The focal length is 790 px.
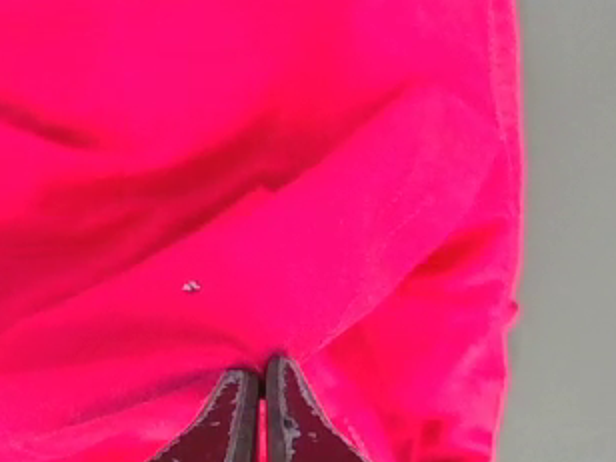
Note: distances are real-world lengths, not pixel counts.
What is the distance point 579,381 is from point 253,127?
131mm

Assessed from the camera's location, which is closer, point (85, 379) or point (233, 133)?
point (85, 379)

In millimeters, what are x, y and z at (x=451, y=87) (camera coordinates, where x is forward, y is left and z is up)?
(216, -39, 39)

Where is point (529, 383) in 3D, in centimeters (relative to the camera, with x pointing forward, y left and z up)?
(24.9, -7.0, -4.8)

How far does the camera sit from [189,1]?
219 mm

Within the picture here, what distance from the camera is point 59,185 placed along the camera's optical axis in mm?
217

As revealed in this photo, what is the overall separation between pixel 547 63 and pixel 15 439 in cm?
18.3

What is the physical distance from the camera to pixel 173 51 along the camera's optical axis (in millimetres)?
219

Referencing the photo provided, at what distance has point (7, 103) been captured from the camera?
216mm

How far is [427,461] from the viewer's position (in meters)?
0.229

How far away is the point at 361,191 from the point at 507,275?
0.055m

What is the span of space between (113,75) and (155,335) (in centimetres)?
7.7

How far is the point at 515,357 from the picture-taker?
24.7cm

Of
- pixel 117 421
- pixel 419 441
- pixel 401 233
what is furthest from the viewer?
pixel 419 441

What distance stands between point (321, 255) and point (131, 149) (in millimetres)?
66

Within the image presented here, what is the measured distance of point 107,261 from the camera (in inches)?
8.45

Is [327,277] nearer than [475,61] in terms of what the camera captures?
Yes

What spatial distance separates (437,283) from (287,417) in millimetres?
117

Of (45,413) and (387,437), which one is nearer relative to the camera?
(45,413)

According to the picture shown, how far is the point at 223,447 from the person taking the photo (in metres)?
0.097

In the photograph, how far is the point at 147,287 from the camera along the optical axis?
194 millimetres

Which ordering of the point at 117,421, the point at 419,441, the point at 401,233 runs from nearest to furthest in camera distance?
the point at 117,421 < the point at 401,233 < the point at 419,441

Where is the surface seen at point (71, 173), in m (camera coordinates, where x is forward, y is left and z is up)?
(0.217, 0.066, 0.016)
